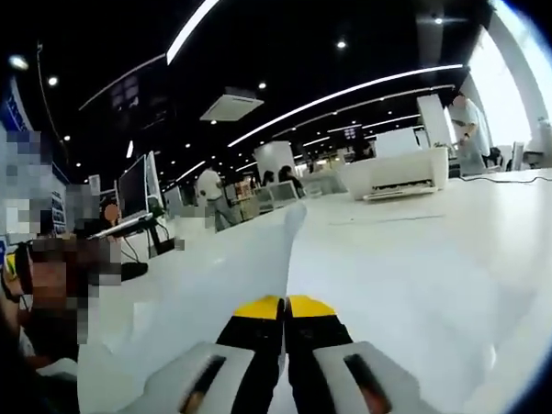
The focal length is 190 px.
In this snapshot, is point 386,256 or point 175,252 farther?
point 175,252

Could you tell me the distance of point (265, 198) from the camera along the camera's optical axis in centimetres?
374.9

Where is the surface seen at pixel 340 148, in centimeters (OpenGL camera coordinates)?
(108.0, 100.0, -304.3)

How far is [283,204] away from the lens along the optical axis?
3.09m

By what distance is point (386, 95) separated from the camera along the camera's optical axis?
374.9 centimetres

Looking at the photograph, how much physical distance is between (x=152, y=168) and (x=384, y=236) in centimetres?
368.0

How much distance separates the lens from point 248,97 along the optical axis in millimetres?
2942

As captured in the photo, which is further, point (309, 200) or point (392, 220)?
point (309, 200)

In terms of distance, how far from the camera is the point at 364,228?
369 mm

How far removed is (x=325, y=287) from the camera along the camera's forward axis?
0.20 m

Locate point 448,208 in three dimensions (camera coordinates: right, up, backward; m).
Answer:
(0.383, -0.003, -0.303)

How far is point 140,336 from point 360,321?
23.6 cm

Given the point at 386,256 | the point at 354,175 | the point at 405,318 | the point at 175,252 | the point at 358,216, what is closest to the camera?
the point at 405,318

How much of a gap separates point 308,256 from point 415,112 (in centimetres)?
640.0

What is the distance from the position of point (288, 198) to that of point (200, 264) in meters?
2.67

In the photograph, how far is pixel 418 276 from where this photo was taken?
15.5cm

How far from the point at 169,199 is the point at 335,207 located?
393.2 cm

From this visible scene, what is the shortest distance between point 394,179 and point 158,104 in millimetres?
999

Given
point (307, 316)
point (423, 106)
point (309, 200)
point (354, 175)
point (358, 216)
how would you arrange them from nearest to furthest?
point (307, 316)
point (358, 216)
point (354, 175)
point (309, 200)
point (423, 106)

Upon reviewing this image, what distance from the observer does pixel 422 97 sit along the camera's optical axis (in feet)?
11.24

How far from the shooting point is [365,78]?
3068 millimetres

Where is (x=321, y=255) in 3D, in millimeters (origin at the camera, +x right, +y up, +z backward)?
(71, -78, -296)

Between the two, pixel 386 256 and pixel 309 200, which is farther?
pixel 309 200
